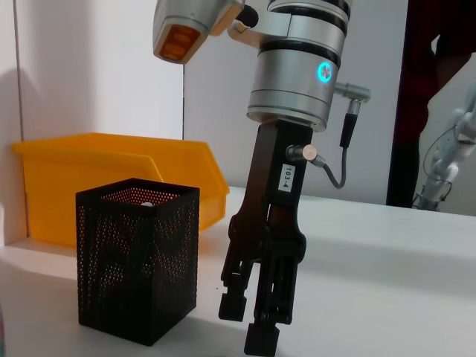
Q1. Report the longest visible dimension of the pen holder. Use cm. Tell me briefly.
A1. It measures roughly 13.8cm.

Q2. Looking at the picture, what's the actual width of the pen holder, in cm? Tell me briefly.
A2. roughly 9.8cm

